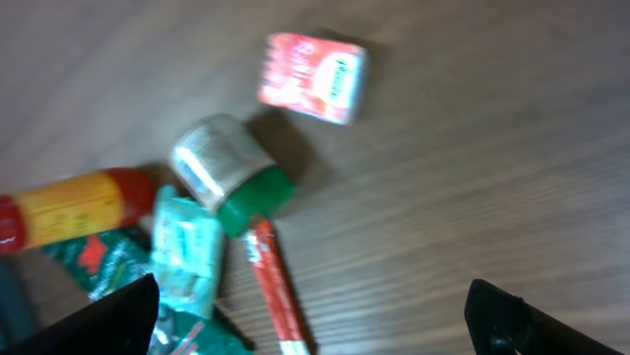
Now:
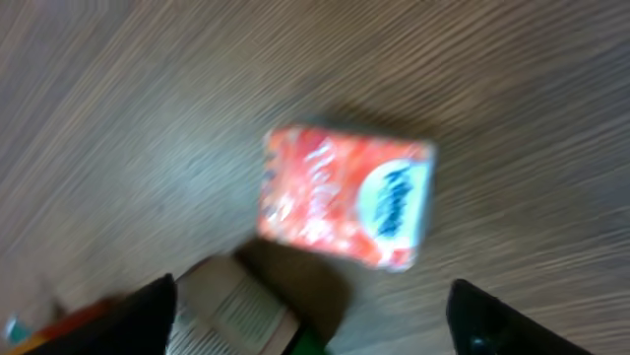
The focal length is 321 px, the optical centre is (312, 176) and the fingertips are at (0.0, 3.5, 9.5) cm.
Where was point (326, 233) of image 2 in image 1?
[298, 95]
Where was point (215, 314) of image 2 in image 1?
[228, 136]
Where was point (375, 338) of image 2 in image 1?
[324, 184]
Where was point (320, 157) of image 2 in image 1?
[300, 49]
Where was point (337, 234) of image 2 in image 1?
[304, 96]
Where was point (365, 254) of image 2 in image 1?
[319, 110]
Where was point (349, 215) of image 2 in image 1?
[312, 84]
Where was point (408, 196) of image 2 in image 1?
[345, 75]
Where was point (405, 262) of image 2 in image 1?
[343, 118]
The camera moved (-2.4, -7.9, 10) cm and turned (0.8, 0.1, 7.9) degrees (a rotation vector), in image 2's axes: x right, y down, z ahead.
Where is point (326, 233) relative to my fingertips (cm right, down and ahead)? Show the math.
Match in image 1: (298, 95)
Lens distortion: small
With the camera's turn undone = (298, 95) rotated by (-0.8, -0.1, -7.9) degrees = (287, 102)
Shift in y = 102 - 233 = -131 px
Pixels from centre = 102 - 176 = -74 px
Depth = (focal length × move down - pixels from centre × move ahead) / shift = (321 × (-7.9) - (-74) × 10) / (-131) = (-2535.9 - (-740)) / (-131) = -1795.9 / (-131) = 13.7 cm
Right of the camera = (x - centre x) × depth / focal length = (326 - 312) × 13.7 / 321 = 0.6 cm
Down from the camera = (y - centre y) × depth / focal length = (233 - 176) × 13.7 / 321 = 2.4 cm
From the fingertips = (right, down, depth) - fingertips = (0.6, 2.4, 13.7) - (0.0, 3.5, 9.5) = (0.6, -1.1, 4.2) cm
Would closing now pinch that exact spot? no
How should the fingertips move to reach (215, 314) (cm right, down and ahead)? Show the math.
Match in image 1: (228, 136)
Lens distortion: small
With the camera's turn undone = (228, 136) rotated by (-0.8, -0.1, -7.9) degrees = (223, 152)
Shift in y = 152 - 314 = -162 px
Pixels from centre = 152 - 176 = -24 px
Depth = (focal length × move down - pixels from centre × move ahead) / shift = (321 × (-7.9) - (-24) × 10) / (-162) = (-2535.9 - (-240)) / (-162) = -2295.9 / (-162) = 14.2 cm
Right of the camera = (x - centre x) × depth / focal length = (215 - 312) × 14.2 / 321 = -4.3 cm
Down from the camera = (y - centre y) × depth / focal length = (314 - 176) × 14.2 / 321 = 6.1 cm
From the fingertips = (right, down, depth) - fingertips = (-4.3, 6.1, 14.2) - (0.0, 3.5, 9.5) = (-4.3, 2.6, 4.7) cm
Would closing now pinch that exact spot? no
